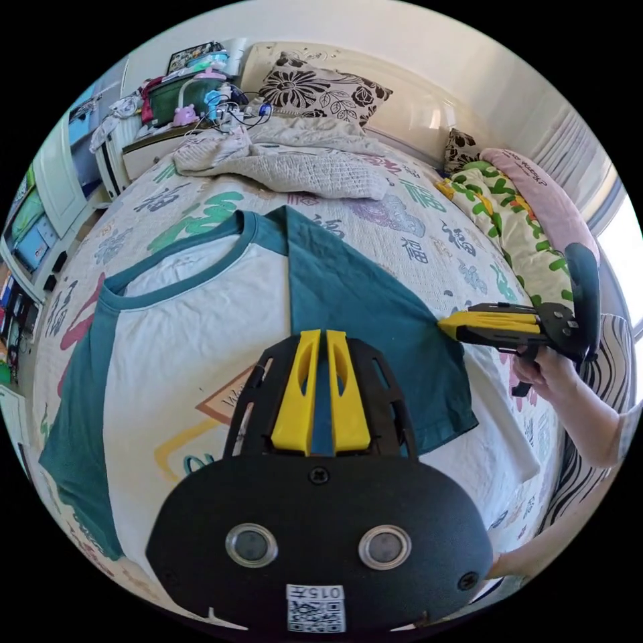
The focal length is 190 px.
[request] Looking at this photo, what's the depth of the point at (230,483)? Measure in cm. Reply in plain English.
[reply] Its depth is about 4.0 cm.
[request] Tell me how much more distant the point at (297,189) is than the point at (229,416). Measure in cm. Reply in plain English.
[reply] My estimate is 11.3 cm.
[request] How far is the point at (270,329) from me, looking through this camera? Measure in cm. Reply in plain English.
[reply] It's about 15.9 cm away.
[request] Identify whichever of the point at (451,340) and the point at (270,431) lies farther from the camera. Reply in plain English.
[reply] The more distant is the point at (451,340).
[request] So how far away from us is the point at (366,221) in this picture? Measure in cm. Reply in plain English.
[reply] Close to 26.4 cm.
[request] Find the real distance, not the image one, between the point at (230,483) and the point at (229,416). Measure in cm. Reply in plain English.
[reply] Looks like 9.5 cm.
